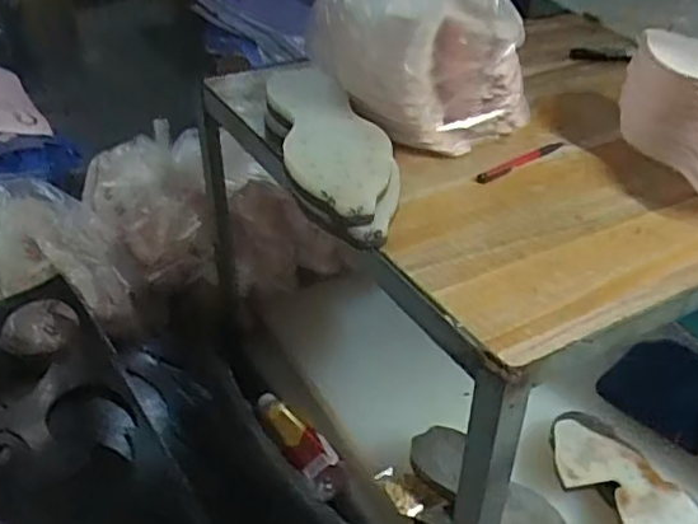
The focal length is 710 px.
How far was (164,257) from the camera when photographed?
1.052 meters

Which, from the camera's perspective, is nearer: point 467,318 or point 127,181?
point 467,318

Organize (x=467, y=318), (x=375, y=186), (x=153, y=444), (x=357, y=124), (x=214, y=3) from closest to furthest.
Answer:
(x=467, y=318) → (x=375, y=186) → (x=357, y=124) → (x=153, y=444) → (x=214, y=3)

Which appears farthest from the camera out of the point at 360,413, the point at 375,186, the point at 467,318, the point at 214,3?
the point at 214,3

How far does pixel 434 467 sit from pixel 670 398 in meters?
0.447

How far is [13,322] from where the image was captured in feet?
2.990

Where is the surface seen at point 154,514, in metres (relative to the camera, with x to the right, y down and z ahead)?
(-0.200, 0.260, 0.734)

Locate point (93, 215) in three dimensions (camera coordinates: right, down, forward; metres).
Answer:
(-0.374, -0.068, 1.041)

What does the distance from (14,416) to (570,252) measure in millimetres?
631

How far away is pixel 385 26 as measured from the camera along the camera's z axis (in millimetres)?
692

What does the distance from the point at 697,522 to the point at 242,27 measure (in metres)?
1.361

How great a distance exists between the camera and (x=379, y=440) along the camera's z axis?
3.364 feet

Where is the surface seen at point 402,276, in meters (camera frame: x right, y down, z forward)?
(0.044, 0.012, 0.590)

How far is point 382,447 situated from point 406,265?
19.66 inches

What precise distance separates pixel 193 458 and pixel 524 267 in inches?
17.24

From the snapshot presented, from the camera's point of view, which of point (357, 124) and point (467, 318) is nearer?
point (467, 318)

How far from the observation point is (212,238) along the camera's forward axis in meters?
1.049

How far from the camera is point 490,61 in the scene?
69.9 centimetres

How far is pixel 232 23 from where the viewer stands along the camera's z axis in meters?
1.681

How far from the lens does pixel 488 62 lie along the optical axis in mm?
701

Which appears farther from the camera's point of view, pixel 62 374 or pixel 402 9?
pixel 62 374

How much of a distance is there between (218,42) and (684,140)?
1326 millimetres

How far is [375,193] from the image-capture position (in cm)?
60.7
